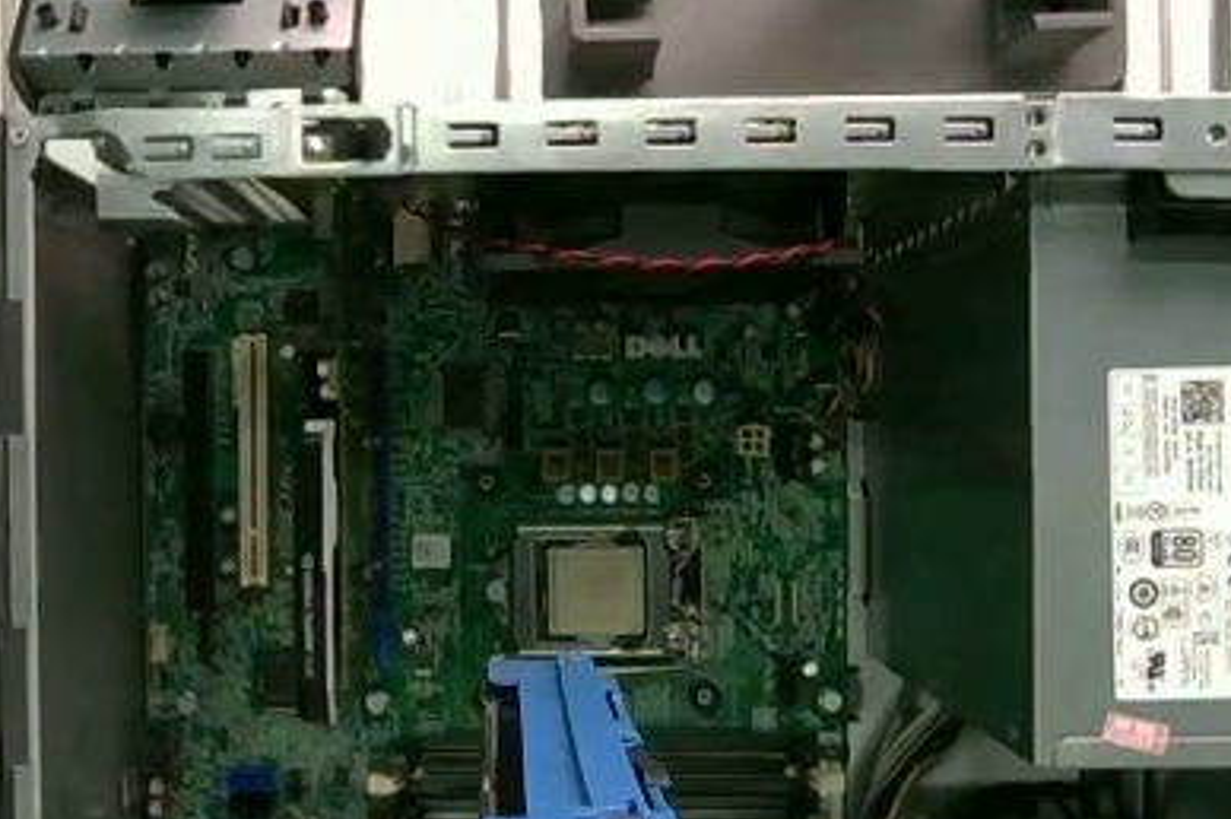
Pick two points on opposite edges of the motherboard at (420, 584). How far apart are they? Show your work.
Physical span ≈ 24.2 cm
Endpoints: (146, 586), (844, 582)
Apparent span = sqrt((844 - 146)^2 + (586 - 582)^2) = 698 px
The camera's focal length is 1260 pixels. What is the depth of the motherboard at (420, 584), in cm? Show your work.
Depth = focal length * physical span / apparent span = 1260 * 24.2 / 698 = 43.7 cm
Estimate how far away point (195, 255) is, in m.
0.436
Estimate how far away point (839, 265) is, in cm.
29.2
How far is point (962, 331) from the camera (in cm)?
34.1
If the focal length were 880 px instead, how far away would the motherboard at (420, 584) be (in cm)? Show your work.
Depth = focal length * physical span / apparent span = 880 * 24.2 / 698 = 30.5 cm
